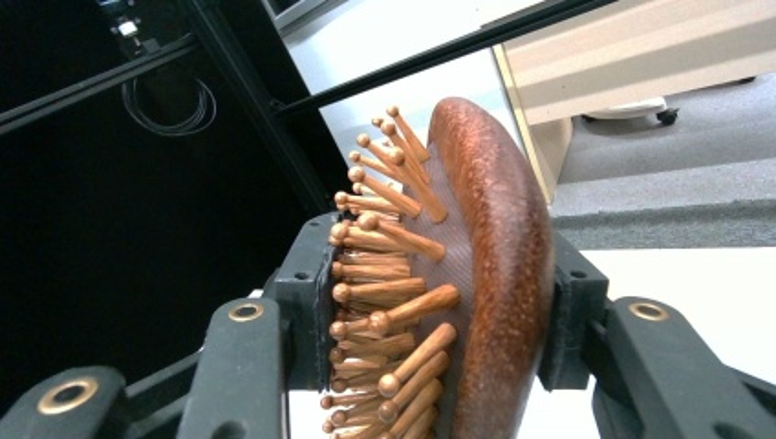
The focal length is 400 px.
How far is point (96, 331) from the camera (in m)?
1.10
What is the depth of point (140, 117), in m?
1.21
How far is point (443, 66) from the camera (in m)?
1.28
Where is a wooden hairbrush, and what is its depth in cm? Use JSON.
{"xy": [443, 266], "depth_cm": 8.8}
